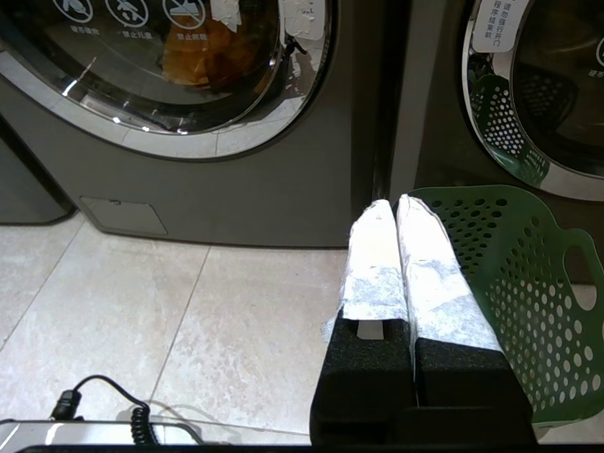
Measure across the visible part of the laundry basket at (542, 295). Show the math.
Real size ≈ 38.4 cm
Edge pixels: (484, 186), (603, 408)
Apparent size = √((603 − 484)² + (408 − 186)²) = 252 px
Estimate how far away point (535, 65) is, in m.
0.544
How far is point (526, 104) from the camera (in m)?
0.596
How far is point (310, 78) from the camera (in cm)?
61.8
